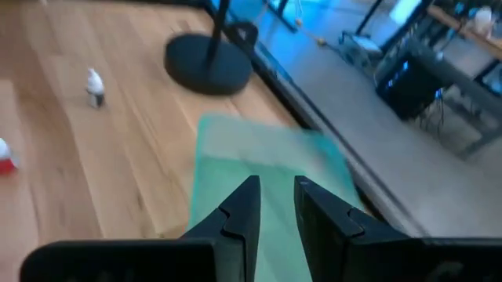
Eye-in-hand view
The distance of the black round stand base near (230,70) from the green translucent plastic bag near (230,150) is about 0.167 meters.
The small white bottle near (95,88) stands 0.043 meters high.
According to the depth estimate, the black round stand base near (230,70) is 0.436 meters from the camera.
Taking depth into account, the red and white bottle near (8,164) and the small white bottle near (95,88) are 0.116 meters apart.
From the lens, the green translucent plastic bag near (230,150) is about 0.336 meters away.
